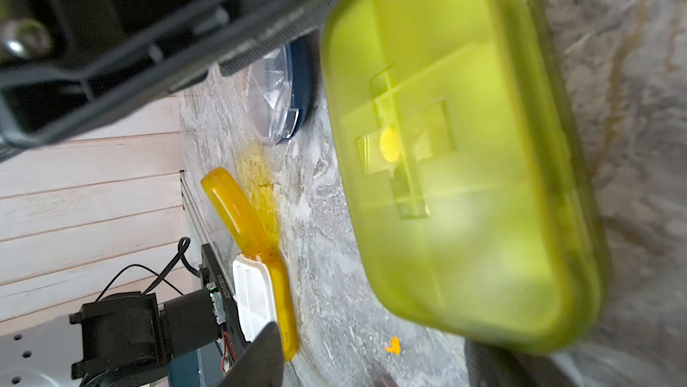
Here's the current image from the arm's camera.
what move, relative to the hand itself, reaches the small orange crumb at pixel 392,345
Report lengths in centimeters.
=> Approximately 0.6 centimetres to the right, 4.5 centimetres down and 3.0 centimetres forward.
